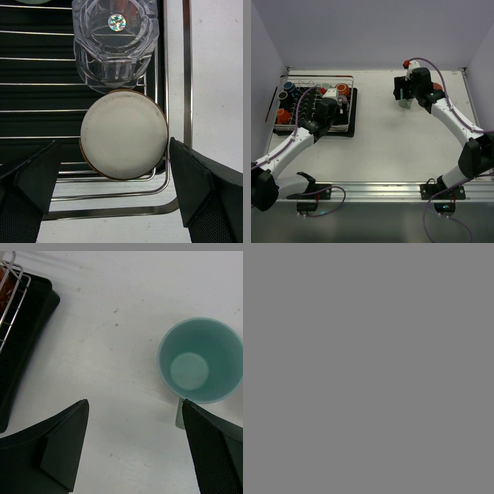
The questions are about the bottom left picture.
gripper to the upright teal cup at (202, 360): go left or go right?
Right
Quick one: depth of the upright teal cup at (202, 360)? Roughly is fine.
13 inches
